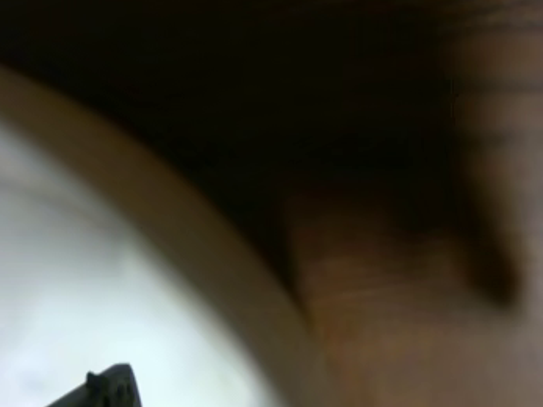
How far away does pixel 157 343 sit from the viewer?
13.4 cm

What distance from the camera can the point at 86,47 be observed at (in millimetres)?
112

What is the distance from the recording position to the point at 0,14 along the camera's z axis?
0.377ft

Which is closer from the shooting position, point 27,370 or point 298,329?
point 298,329

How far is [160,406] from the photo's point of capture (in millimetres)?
142

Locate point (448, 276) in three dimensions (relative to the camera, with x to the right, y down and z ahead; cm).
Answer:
(3.8, 1.6, 10.6)

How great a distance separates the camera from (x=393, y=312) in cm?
11.3

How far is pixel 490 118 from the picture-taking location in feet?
0.300

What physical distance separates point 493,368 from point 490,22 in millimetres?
76

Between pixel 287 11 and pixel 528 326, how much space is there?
0.083 meters

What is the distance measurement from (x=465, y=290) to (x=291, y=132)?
50mm

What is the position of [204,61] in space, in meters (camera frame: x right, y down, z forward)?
(-0.013, -0.029, 0.105)

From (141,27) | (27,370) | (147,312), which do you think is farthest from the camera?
(27,370)

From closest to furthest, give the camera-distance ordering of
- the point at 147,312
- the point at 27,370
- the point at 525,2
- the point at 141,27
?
1. the point at 525,2
2. the point at 141,27
3. the point at 147,312
4. the point at 27,370

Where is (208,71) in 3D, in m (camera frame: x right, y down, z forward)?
(-0.012, -0.027, 0.105)

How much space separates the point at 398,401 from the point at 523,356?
0.033m

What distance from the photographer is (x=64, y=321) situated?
0.141 m

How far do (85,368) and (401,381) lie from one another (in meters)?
0.086

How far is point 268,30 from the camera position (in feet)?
0.324

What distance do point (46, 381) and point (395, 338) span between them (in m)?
0.101

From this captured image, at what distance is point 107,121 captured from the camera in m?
0.117

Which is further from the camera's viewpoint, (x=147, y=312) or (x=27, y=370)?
(x=27, y=370)

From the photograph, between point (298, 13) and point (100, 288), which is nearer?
point (298, 13)
